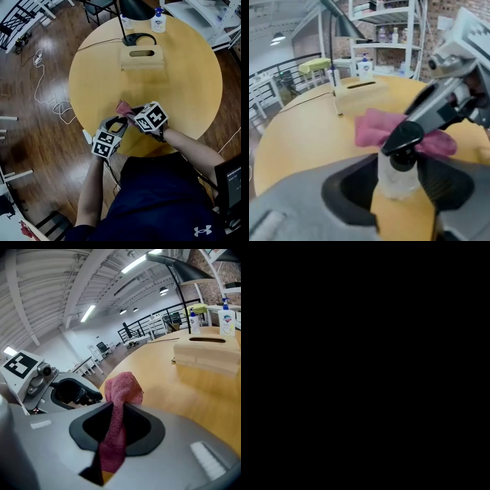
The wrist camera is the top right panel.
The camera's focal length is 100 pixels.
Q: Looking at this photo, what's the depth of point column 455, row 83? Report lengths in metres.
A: I'd estimate 0.082 metres.
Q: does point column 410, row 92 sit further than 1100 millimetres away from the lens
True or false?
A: false
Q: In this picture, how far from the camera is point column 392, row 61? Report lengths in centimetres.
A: I'd estimate 157.6 centimetres.
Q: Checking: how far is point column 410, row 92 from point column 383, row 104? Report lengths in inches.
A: That's roughly 8.1 inches.
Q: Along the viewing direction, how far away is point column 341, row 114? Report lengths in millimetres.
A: It's 381 millimetres away.
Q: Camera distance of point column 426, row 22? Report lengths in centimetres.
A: It's 79.7 centimetres away.
